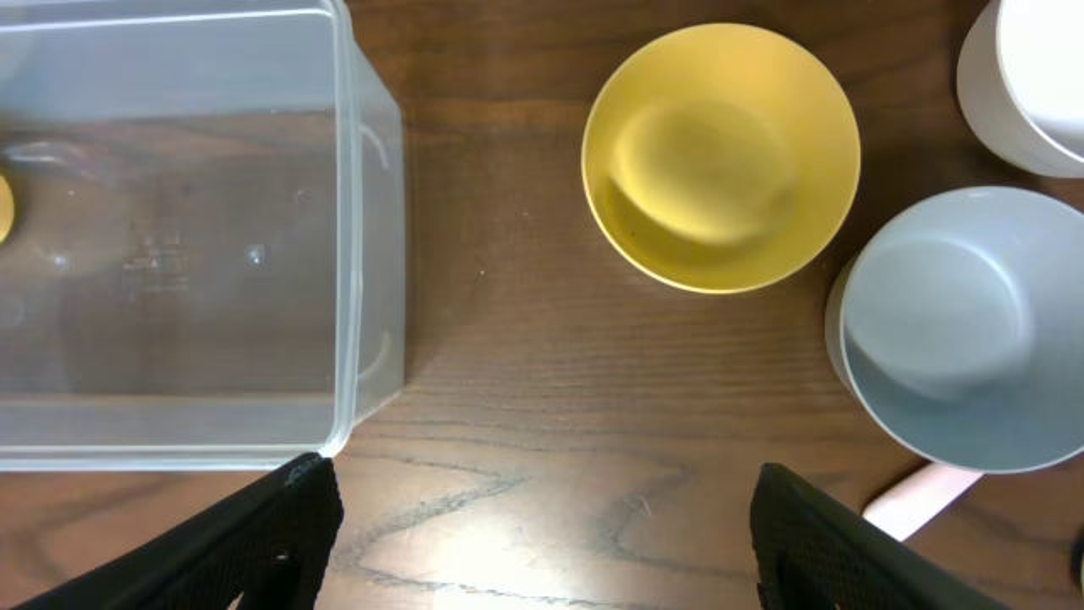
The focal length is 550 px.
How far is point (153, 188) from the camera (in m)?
0.309
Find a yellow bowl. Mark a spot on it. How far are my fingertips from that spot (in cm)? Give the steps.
Where the fingertips would meet: at (536, 504), depth: about 9.5 cm
Yellow bowl: at (720, 138), depth: about 28.2 cm
Ahead = object depth - fingertip depth = 28.2 - 9.5 = 18.7 cm
Right of the fingertips: about 9.5 cm
Down from the fingertips: about -11.9 cm
Straight-line distance = sqrt(ahead^2 + right^2 + down^2) = sqrt(18.7^2 + 9.5^2 + (-11.9)^2) = 24.1 cm
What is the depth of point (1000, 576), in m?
0.265
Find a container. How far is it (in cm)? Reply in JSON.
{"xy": [200, 133], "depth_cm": 30.8}
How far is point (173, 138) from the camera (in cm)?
30.9
